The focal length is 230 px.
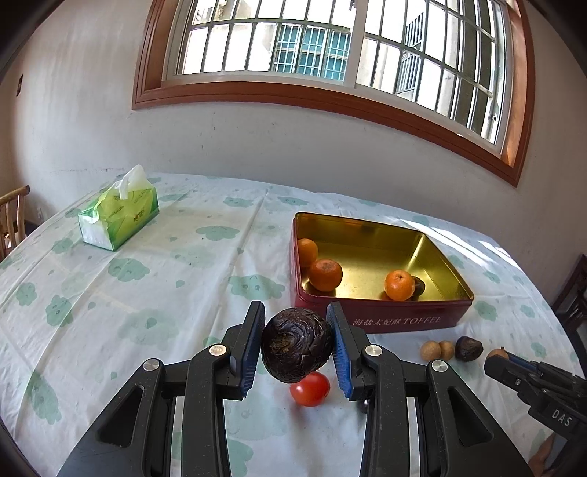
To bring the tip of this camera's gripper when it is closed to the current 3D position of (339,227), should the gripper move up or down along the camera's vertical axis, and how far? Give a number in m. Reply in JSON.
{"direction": "up", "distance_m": 0.068}

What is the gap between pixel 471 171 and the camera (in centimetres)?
58.6

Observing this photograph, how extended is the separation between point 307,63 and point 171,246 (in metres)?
0.82

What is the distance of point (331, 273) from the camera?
0.848 ft

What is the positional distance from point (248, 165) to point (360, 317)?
23.98 inches

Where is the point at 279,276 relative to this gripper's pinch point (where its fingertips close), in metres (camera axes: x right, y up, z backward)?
(-0.020, 0.000, -0.152)

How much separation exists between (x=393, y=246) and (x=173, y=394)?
0.39 metres

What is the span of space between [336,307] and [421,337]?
0.614 ft

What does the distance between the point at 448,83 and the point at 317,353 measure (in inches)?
43.80

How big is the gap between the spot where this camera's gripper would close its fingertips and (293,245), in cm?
14.6

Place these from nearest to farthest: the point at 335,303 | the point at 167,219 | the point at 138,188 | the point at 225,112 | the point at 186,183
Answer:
the point at 335,303
the point at 138,188
the point at 167,219
the point at 186,183
the point at 225,112

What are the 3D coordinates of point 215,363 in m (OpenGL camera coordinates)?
(-0.029, -0.042, -0.072)

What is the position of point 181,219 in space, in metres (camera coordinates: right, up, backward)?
(-0.200, 0.052, -0.363)

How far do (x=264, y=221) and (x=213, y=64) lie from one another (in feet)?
2.67

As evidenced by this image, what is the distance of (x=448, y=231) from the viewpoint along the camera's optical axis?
52.4 cm

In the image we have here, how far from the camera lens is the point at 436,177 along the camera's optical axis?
62.3cm

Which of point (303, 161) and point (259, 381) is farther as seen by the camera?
point (303, 161)

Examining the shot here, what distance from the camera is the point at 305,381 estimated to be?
0.15m

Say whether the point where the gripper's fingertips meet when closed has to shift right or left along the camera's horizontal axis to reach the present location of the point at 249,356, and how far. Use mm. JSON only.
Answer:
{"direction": "left", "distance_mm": 18}

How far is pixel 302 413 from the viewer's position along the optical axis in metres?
0.15

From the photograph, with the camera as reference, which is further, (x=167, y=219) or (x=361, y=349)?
(x=167, y=219)

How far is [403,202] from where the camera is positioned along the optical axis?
685mm

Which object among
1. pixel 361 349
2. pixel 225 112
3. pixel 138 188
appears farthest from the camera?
pixel 225 112

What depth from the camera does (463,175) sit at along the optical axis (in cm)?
60.0

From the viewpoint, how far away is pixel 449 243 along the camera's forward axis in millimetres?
462

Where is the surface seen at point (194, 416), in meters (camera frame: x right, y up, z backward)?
(-0.028, -0.047, -0.046)

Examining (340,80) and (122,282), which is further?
(340,80)
